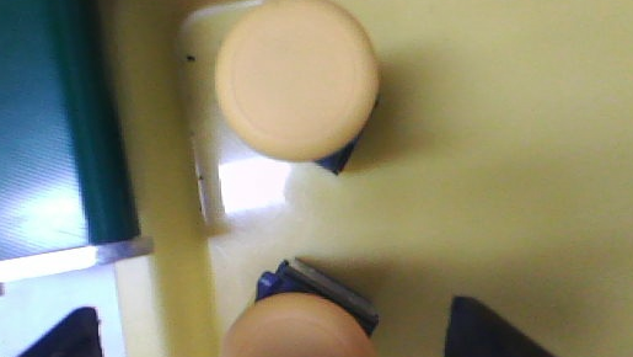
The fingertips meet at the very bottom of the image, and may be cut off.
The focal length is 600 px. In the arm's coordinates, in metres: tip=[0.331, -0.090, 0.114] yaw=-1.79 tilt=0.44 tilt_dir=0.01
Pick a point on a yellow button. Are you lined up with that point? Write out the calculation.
Yellow button: at (295, 68)
Spot straight below the gripper: (299, 324)
Offset right in the image ≈ 0.002 m
Offset up in the image ≈ 0.061 m
Image right, in the arm's axes = (cos(yaw), sin(yaw)) = (cos(-1.79), sin(-1.79)) = (-0.217, -0.976)
Image up, in the arm's axes = (-sin(yaw), cos(yaw)) = (0.976, -0.217)
Move = offset right · image right + offset up · image up = 0.002 · (-0.217, -0.976) + 0.061 · (0.976, -0.217) = (0.059, -0.015) m
Target = tip + move = (0.331, -0.090) + (0.059, -0.015) = (0.390, -0.105) m
Length of the move = √(0.059² + (-0.015)²) = 0.061 m
Lined up (within 0.02 m)? 0.061 ≥ 0.02, so no
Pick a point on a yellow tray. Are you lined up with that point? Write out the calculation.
Yellow tray: at (503, 180)
Spot straight below the gripper: (299, 324)
Offset right in the image ≈ 0.067 m
Offset up in the image ≈ 0.039 m
Image right, in the arm's axes = (cos(yaw), sin(yaw)) = (cos(-1.79), sin(-1.79)) = (-0.217, -0.976)
Image up, in the arm's axes = (-sin(yaw), cos(yaw)) = (0.976, -0.217)
Move = offset right · image right + offset up · image up = 0.067 · (-0.217, -0.976) + 0.039 · (0.976, -0.217) = (0.024, -0.074) m
Target = tip + move = (0.331, -0.090) + (0.024, -0.074) = (0.355, -0.164) m
Length of the move = √(0.024² + (-0.074)²) = 0.078 m
Lined up (within 0.02 m)? 0.078 ≥ 0.02, so no
